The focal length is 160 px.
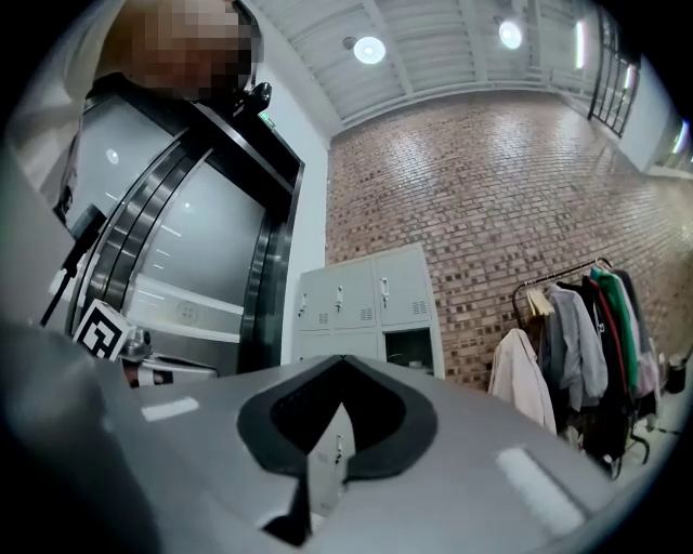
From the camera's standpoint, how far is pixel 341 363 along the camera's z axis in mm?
94

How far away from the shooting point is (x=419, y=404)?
46 mm

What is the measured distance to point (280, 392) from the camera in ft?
0.174
